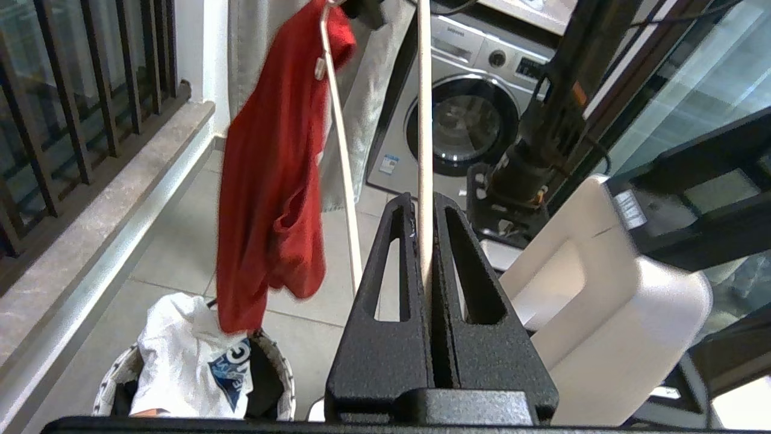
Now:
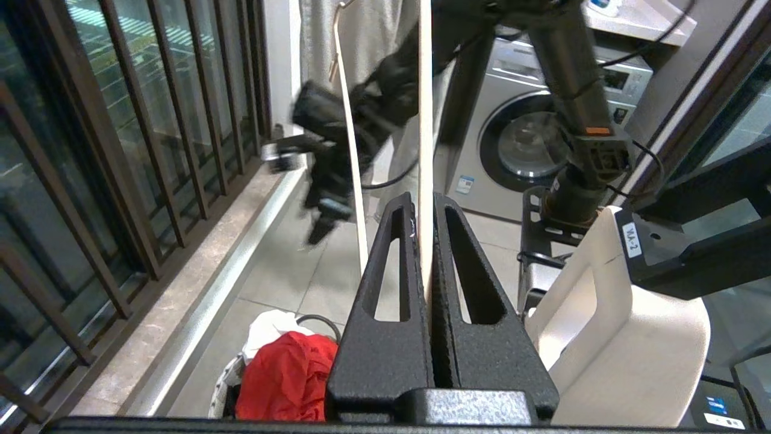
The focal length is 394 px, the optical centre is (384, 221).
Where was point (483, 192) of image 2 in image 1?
[407, 173]
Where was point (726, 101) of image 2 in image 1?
[626, 103]
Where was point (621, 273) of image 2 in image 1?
[618, 245]
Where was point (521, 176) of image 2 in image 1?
[446, 160]
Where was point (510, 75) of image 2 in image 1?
[442, 55]
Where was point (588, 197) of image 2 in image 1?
[536, 175]
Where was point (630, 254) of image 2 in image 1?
[629, 225]
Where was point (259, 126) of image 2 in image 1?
[161, 79]
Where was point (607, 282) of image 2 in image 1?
[598, 255]
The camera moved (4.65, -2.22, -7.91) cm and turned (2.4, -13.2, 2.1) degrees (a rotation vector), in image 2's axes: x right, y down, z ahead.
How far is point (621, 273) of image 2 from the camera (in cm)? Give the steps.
In image 1: (618, 245)
Lens distortion: small
Corrected for the turn = (618, 245) rotated by (-2.4, 13.2, -2.1) degrees = (766, 256)
Parallax in x = 766 - 621 = 145 px
Pixels from centre = 766 - 384 = 382 px
Depth = (focal length * move right - pixels from centre * move ahead) / parallax = (394 * 4.65 - 382 * (-7.91)) / 145 = (1832.1 - (-3021.62)) / 145 = 4853.72 / 145 = 33.5 cm
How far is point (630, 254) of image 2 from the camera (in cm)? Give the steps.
In image 1: (629, 225)
Lens distortion: small
Corrected for the turn = (629, 225) rotated by (-2.4, 13.2, -2.1) degrees = (780, 231)
Parallax in x = 780 - 630 = 150 px
Pixels from centre = 780 - 384 = 396 px
Depth = (focal length * move right - pixels from centre * move ahead) / parallax = (394 * 4.65 - 396 * (-7.91)) / 150 = (1832.1 - (-3132.36)) / 150 = 4964.46 / 150 = 33.1 cm
